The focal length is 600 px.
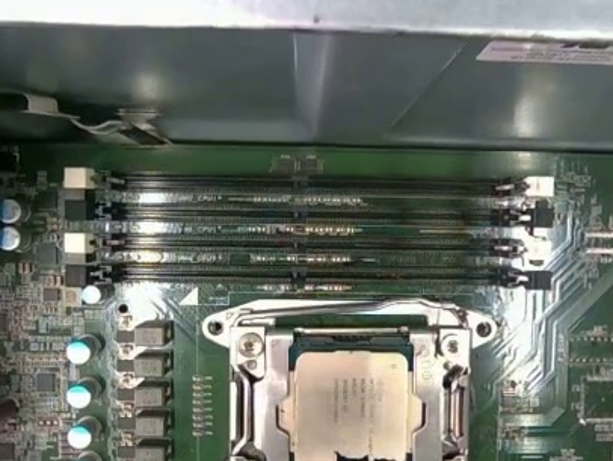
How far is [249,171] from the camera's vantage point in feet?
0.69

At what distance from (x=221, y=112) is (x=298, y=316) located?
0.247 feet

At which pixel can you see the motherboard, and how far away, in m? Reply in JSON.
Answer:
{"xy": [579, 369], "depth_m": 0.212}

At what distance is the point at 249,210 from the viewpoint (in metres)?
0.21

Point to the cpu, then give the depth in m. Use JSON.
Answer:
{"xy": [354, 408], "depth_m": 0.204}

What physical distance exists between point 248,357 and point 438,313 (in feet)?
0.23

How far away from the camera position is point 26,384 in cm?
21.2

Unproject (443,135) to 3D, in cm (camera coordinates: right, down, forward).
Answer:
(4.3, -3.0, 18.8)

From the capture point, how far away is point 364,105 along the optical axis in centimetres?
15.0

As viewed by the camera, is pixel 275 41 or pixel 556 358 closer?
pixel 275 41

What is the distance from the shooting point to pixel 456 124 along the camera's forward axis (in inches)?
6.73

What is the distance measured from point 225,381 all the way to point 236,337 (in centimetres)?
1.8

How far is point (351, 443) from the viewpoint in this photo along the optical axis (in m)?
0.20

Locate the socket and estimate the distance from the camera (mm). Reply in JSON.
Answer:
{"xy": [243, 408], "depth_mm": 208}

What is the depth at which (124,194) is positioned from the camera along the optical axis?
8.21 inches

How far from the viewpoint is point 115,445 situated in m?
0.21

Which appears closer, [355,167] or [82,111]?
[82,111]

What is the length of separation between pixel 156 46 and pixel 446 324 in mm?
137

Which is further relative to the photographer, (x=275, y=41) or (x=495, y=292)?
(x=495, y=292)

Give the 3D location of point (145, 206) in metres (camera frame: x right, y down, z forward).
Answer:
(-0.055, -0.008, 0.209)
